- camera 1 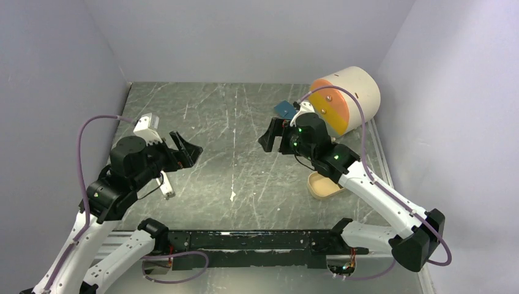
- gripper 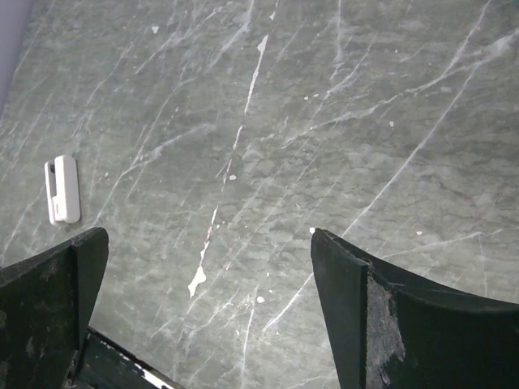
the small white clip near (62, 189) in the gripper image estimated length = 0.10 m
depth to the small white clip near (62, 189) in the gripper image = 0.51 m
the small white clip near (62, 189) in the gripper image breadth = 0.05 m
